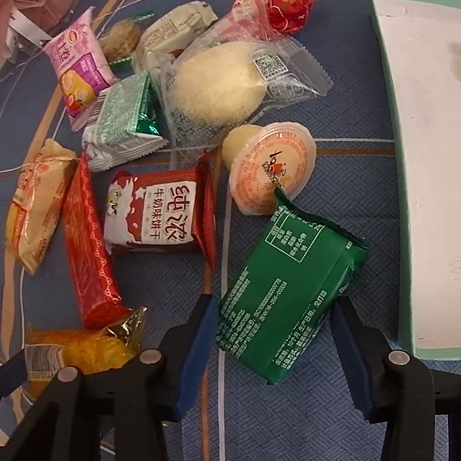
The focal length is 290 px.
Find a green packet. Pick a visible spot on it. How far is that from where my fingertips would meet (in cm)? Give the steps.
Where the fingertips would meet: at (273, 305), depth ≈ 12.9 cm
Green packet: at (294, 294), depth ≈ 10.8 cm
Ahead = object depth - fingertip depth = 10.8 - 12.9 = -2.1 cm
Right of the fingertips ≈ 0.8 cm
Down from the fingertips ≈ -1.0 cm
Distance = √(ahead² + right² + down²) = √((-2.1)² + 0.8² + (-1.0)²) = 2.5 cm
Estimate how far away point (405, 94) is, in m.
0.147
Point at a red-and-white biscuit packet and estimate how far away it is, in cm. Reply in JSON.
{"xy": [157, 214], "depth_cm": 13.8}
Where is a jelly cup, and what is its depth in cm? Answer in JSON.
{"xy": [273, 172], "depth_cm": 13.1}
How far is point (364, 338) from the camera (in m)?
0.084
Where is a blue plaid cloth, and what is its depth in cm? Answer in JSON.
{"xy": [313, 435], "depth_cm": 11.7}
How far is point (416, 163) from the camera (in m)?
0.137
